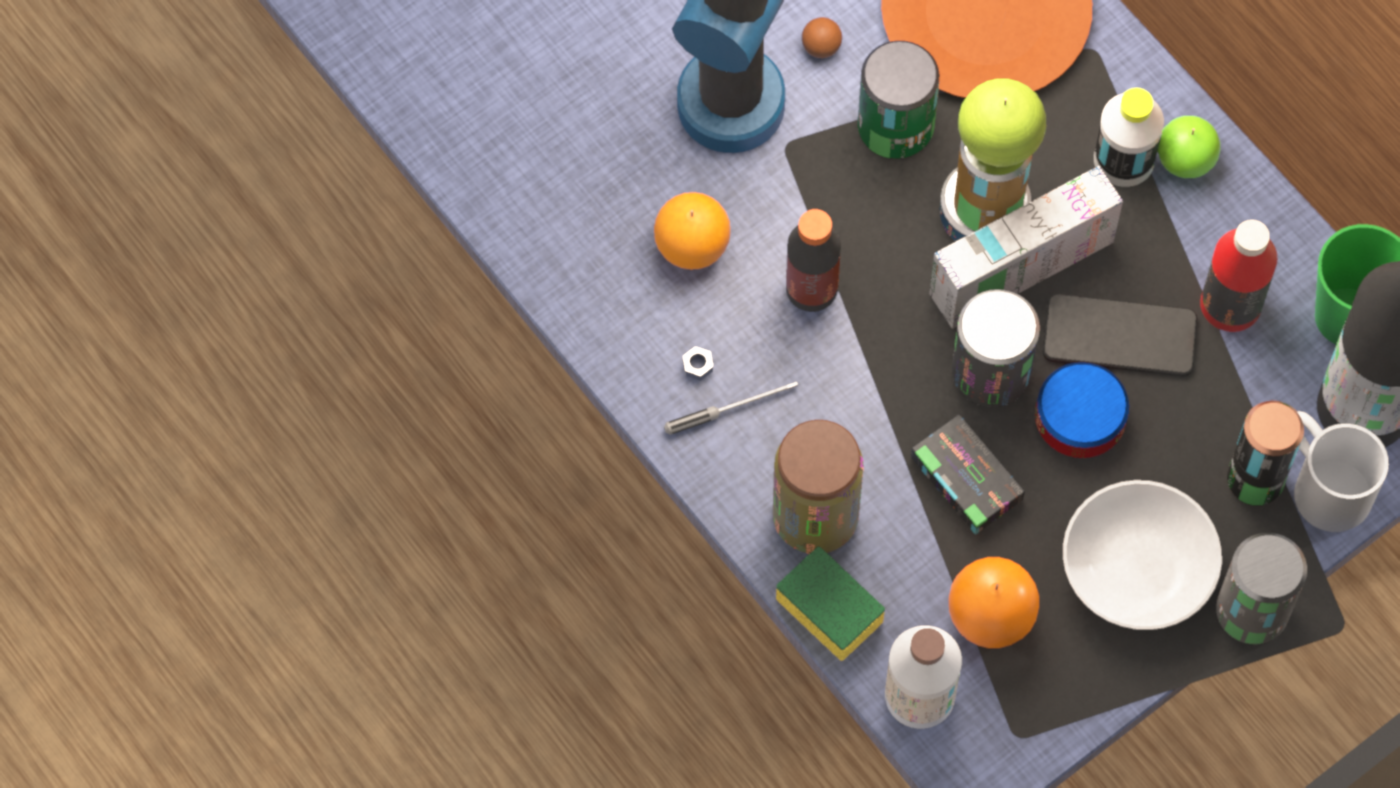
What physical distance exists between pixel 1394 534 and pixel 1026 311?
89.7 cm

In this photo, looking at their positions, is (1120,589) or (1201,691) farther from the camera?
(1201,691)

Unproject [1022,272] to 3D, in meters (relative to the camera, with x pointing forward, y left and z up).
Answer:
(3.441, -0.301, 0.113)

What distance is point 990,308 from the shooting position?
3.36 m

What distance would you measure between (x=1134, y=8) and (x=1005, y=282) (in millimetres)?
930

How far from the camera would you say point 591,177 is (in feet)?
11.60

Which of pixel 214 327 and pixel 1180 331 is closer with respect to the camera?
pixel 1180 331

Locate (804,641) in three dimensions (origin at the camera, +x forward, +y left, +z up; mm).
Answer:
(3355, -95, -225)

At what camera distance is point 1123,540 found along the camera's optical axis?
338.5cm

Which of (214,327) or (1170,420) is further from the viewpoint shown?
(214,327)

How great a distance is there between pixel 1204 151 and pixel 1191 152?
1.3 cm

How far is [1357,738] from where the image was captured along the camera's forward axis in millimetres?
3995

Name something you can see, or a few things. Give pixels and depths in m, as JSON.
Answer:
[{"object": "screwdriver", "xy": [714, 412], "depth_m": 3.428}, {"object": "nut", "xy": [697, 355], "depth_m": 3.455}]

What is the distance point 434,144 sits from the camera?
3.55 metres

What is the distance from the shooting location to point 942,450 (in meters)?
3.40

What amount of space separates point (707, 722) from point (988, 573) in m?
0.78

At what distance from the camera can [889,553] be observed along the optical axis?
133.33 inches

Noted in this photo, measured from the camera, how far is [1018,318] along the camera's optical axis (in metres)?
3.35
